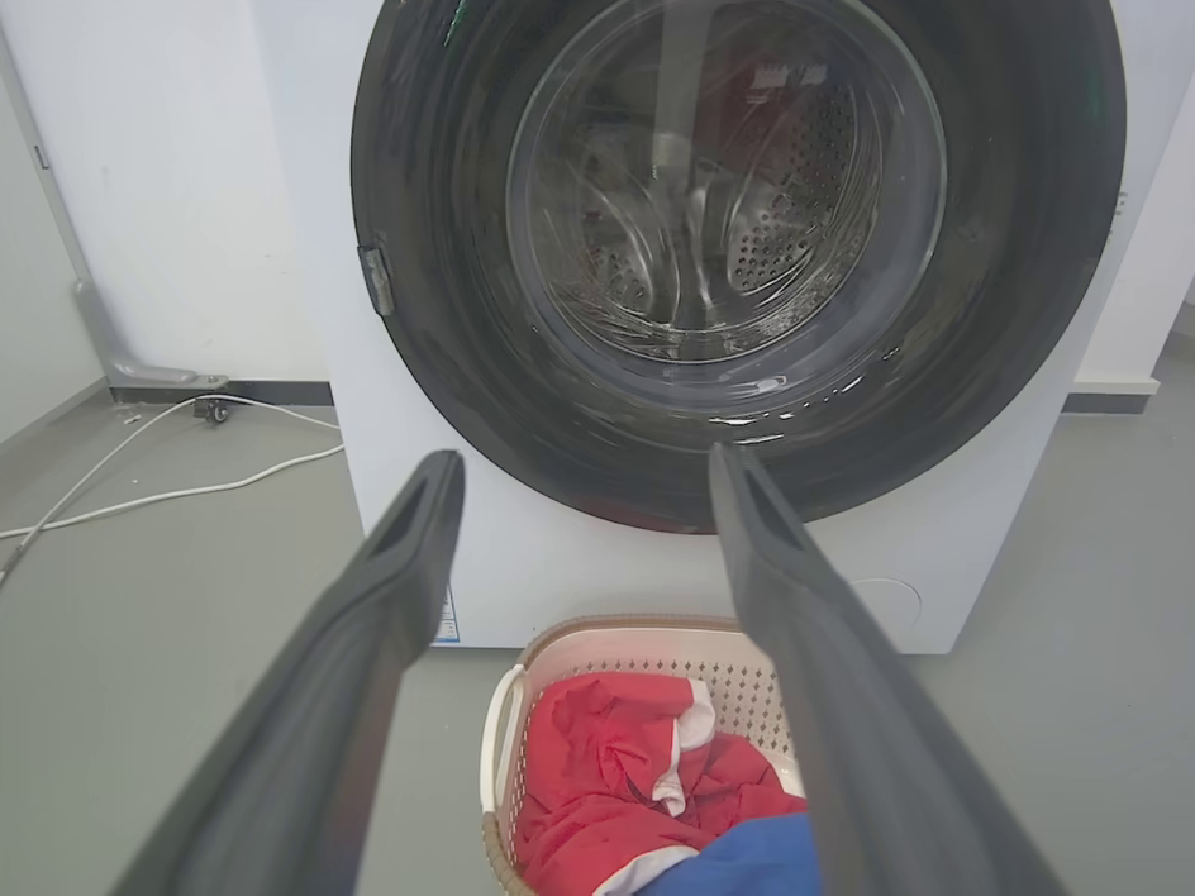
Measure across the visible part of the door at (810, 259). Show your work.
Actual size: about 48.6 cm
Opposite edges: (361, 259), (1094, 259)
Apparent size = 1094 - 361 = 733 px
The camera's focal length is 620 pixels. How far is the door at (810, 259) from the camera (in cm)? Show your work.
Depth = focal length * actual size / apparent size = 620 * 48.6 / 733 = 41.1 cm
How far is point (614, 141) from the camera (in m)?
0.45
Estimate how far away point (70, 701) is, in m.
0.64
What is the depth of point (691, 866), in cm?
38.6
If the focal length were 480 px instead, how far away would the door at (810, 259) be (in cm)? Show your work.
Depth = focal length * actual size / apparent size = 480 * 48.6 / 733 = 31.8 cm
